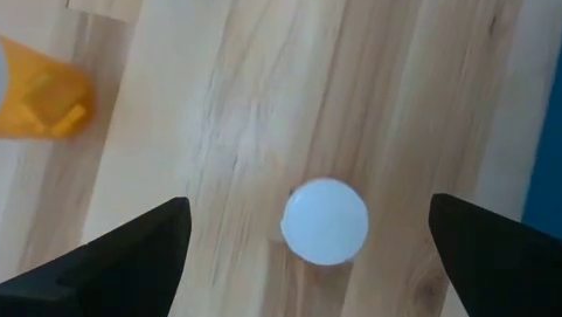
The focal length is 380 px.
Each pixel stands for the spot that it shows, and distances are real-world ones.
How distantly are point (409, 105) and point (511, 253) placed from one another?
0.346ft

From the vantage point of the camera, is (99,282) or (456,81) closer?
(99,282)

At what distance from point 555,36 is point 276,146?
0.133 m

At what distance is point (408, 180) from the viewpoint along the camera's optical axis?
0.172m

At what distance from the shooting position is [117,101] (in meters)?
0.181

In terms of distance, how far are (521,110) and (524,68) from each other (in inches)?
0.74

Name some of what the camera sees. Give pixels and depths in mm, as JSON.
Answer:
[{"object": "small white cap", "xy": [325, 222], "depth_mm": 111}]

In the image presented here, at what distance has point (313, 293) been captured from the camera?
0.576 feet

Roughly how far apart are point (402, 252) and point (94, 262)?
0.140m

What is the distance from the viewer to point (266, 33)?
17.5 cm

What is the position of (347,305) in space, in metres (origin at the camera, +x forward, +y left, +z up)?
(0.175, -0.030, -0.067)

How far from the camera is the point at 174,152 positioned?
7.04 inches

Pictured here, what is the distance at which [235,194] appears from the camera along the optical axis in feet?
0.581

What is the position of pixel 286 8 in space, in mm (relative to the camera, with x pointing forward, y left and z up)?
(175, -3, 70)

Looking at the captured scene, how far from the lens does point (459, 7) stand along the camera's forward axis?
0.556 ft

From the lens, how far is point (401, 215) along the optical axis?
17.2cm

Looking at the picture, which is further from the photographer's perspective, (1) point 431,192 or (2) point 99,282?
(1) point 431,192
